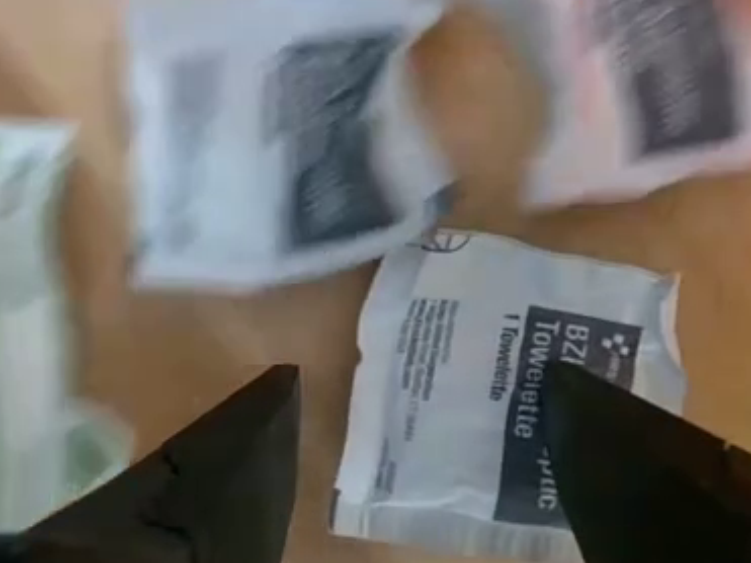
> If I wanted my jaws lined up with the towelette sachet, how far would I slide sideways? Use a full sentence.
Centering the tool tip on the towelette sachet calls for a sideways translation of 1.1 cm to the right.
